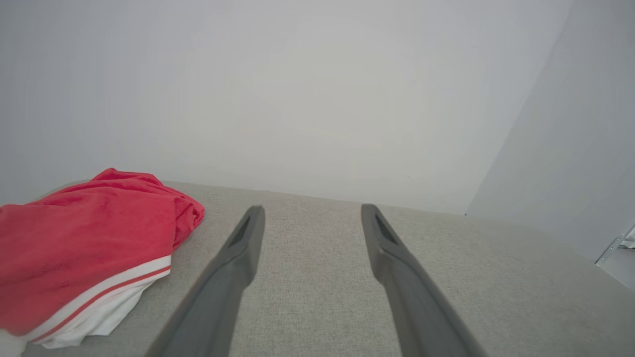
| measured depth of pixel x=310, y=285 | 11 inches |
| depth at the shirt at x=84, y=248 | 8 inches |
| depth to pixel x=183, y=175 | 23 inches |
